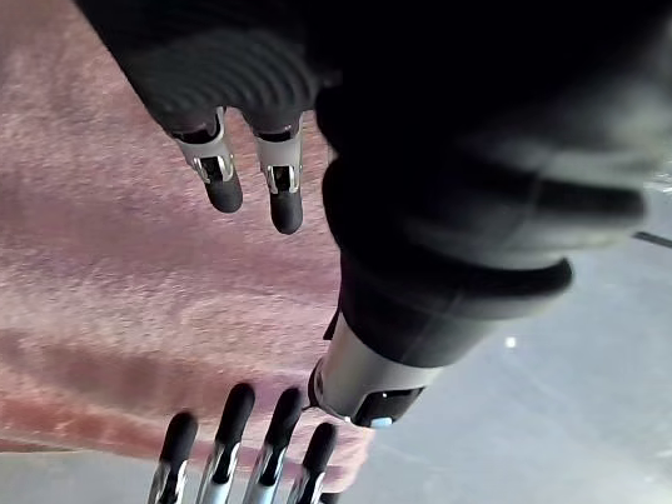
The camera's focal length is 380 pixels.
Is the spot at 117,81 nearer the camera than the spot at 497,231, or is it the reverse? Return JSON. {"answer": "spot at 497,231"}
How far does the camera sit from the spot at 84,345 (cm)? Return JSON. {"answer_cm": 21.8}
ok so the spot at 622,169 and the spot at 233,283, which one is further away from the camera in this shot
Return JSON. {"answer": "spot at 233,283"}
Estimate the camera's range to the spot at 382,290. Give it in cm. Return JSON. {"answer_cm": 8.1}
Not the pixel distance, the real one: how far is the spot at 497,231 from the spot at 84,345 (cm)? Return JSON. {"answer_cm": 24.0}
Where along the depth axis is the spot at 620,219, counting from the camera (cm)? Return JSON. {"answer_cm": 6.7}
